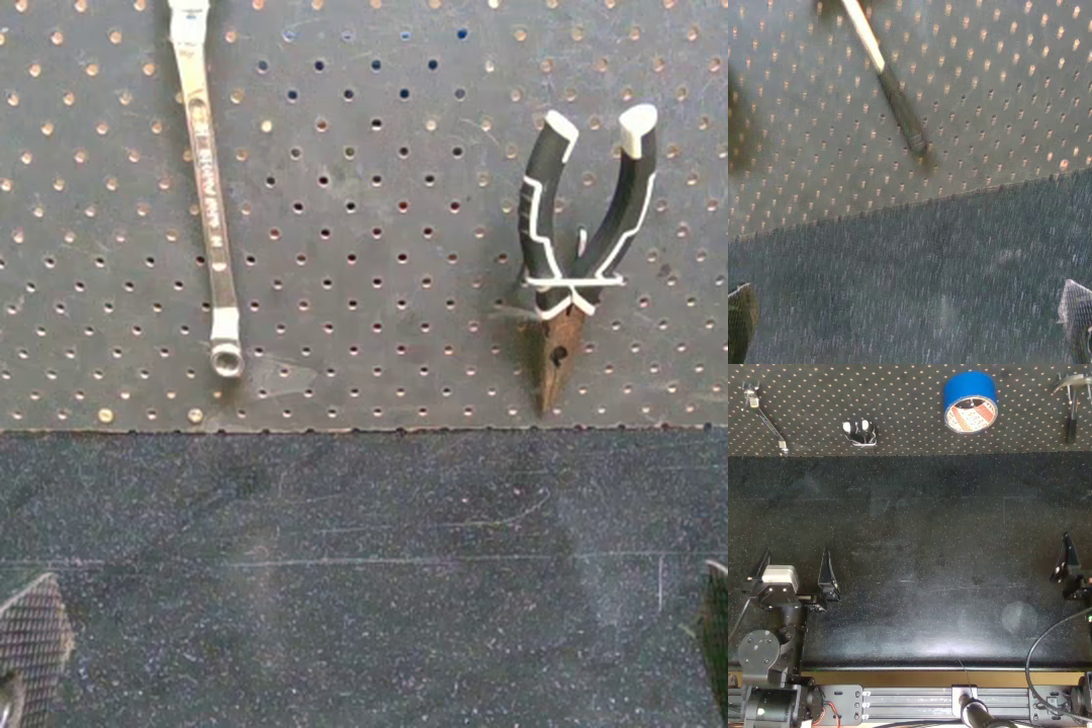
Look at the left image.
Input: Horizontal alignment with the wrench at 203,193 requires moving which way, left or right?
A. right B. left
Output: B
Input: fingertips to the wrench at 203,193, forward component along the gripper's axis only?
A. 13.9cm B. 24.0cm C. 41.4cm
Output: B
